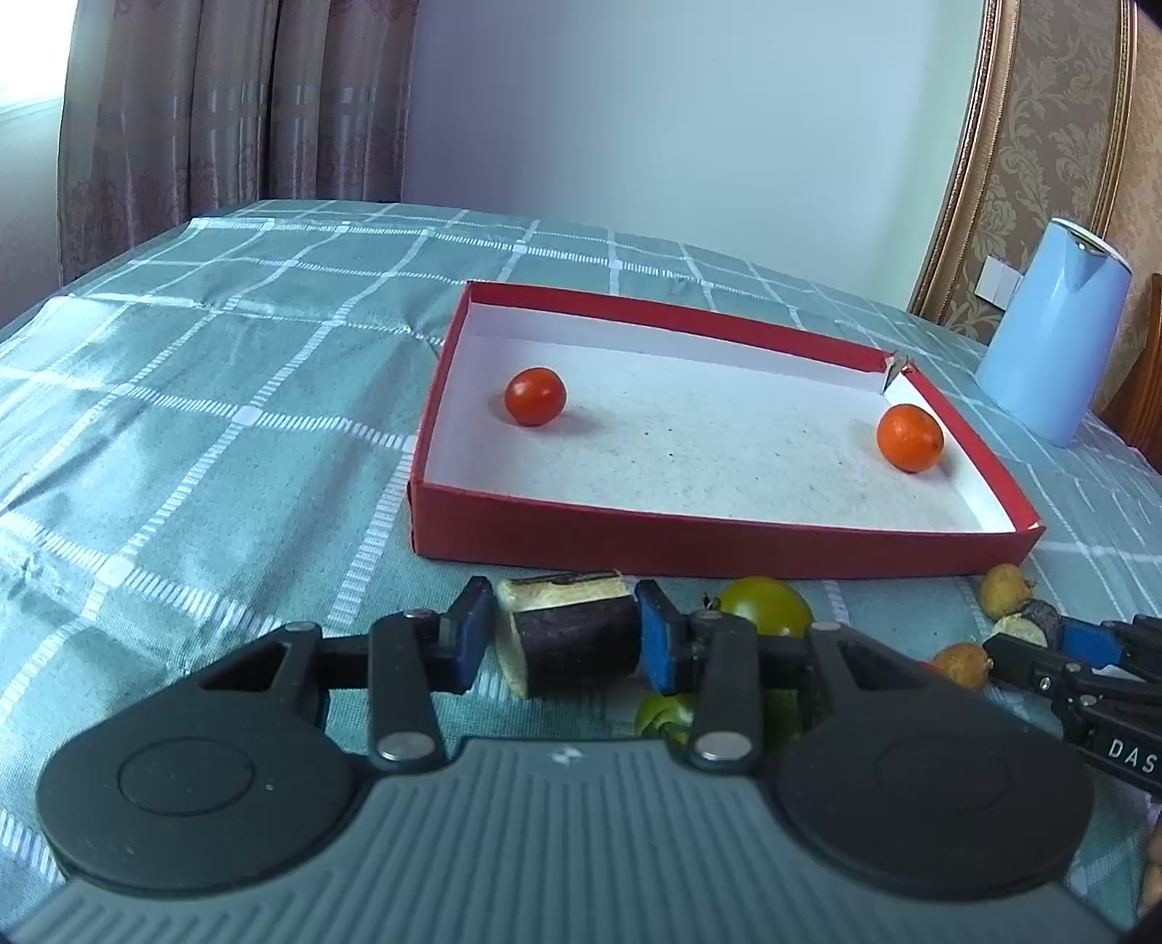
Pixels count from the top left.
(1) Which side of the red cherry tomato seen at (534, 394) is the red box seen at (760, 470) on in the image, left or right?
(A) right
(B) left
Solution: A
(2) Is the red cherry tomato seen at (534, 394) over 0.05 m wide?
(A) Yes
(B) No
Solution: B
